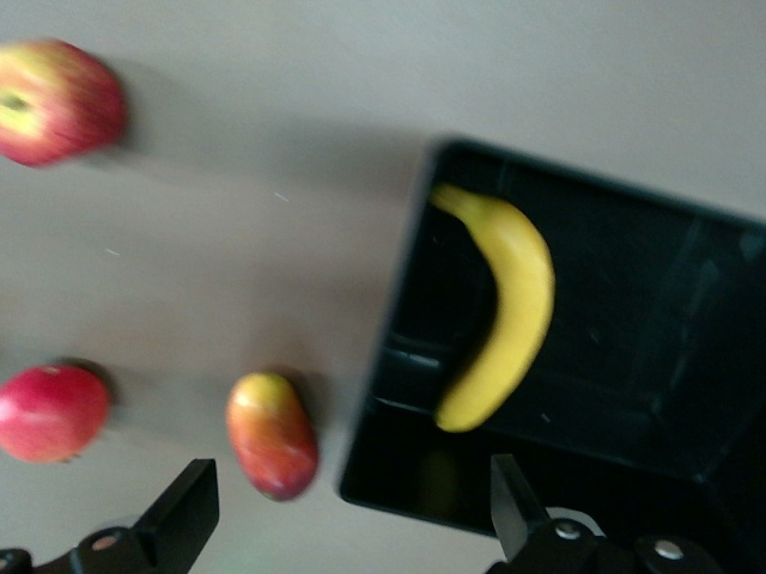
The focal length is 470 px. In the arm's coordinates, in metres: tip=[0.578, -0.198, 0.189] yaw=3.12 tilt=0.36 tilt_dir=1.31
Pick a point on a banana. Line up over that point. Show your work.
Banana: at (515, 250)
Spot straight below the gripper: (395, 263)
Gap right in the image ≈ 0.079 m
Gap up in the image ≈ 0.024 m
Image right, in the arm's axes = (cos(yaw), sin(yaw)) = (cos(3.12), sin(3.12)) = (-1.000, 0.022)
Image up, in the arm's axes = (-sin(yaw), cos(yaw)) = (-0.022, -1.000)
Move = gap right × image right + gap up × image up = 0.079 × (-1.000, 0.022) + 0.024 × (-0.022, -1.000) = (-0.080, -0.022) m
New position = tip + move = (0.578, -0.198) + (-0.080, -0.022) = (0.498, -0.220) m
Distance to move = √((-0.080)² + (-0.022)²) = 0.083 m
Lined up before the move (within 0.02 m)? 0.083 ≥ 0.02, so no
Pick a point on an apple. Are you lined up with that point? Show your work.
Apple: at (62, 102)
Spot straight below the gripper: (395, 263)
Gap right in the image ≈ -0.183 m
Gap up in the image ≈ 0.116 m
Image right, in the arm's axes = (cos(yaw), sin(yaw)) = (cos(3.12), sin(3.12)) = (-1.000, 0.022)
Image up, in the arm's axes = (-sin(yaw), cos(yaw)) = (-0.022, -1.000)
Move = gap right × image right + gap up × image up = -0.183 × (-1.000, 0.022) + 0.116 × (-0.022, -1.000) = (0.180, -0.120) m
New position = tip + move = (0.578, -0.198) + (0.180, -0.120) = (0.758, -0.318) m
Distance to move = √(0.180² + (-0.120)²) = 0.216 m
Lined up (within 0.02 m)? 0.216 ≥ 0.02, so no
